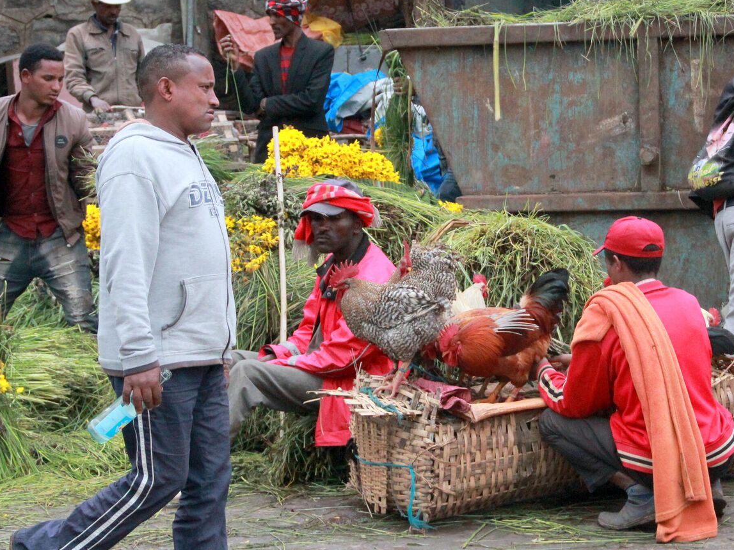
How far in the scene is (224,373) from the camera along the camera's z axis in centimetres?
390

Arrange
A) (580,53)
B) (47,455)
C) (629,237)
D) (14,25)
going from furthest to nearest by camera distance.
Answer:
(14,25), (580,53), (47,455), (629,237)

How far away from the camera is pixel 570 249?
21.2 ft

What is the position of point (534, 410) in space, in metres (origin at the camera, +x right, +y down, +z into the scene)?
(0.71, 0.58, 5.14)

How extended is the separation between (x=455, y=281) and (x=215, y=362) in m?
1.68

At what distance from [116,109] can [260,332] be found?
12.1 feet

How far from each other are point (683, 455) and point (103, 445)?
2981 mm

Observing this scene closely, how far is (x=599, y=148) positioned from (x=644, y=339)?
2.73 metres

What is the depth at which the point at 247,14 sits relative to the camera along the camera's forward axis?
1241 centimetres

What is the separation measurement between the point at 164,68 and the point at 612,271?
2.10 m

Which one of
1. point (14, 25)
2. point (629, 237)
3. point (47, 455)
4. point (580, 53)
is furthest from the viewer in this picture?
point (14, 25)

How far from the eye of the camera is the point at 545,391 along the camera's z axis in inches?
201

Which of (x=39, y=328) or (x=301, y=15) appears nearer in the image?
(x=39, y=328)

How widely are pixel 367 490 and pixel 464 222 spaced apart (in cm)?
177

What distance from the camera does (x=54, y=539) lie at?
3.72 meters

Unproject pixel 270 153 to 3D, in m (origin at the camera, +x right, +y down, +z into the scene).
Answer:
(-0.59, -0.74, 7.56)

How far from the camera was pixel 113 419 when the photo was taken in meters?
3.62

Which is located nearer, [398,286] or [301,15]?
[398,286]

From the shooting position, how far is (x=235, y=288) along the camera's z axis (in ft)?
21.6

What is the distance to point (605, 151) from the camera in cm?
719

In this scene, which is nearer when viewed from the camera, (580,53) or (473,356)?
(473,356)

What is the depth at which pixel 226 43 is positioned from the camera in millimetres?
10731

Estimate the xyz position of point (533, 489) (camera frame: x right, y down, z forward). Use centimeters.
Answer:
(71, 92, 520)
